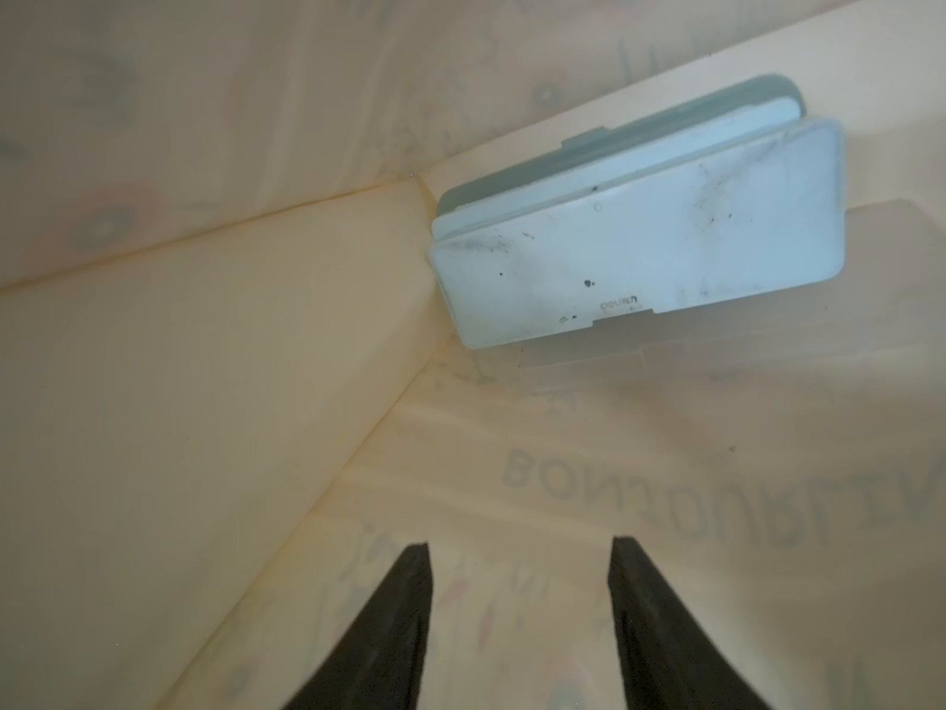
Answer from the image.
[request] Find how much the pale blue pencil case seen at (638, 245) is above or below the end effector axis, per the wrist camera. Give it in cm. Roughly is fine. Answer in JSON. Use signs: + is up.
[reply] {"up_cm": 4}
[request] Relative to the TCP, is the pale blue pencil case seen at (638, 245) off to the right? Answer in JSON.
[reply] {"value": true}
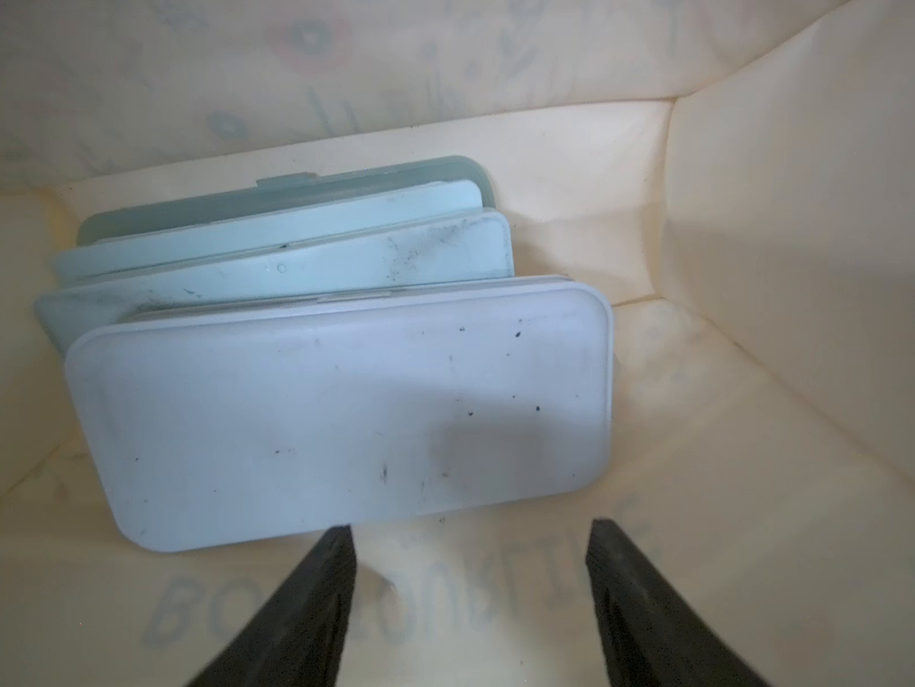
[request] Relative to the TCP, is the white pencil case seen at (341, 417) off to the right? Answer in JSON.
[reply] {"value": false}
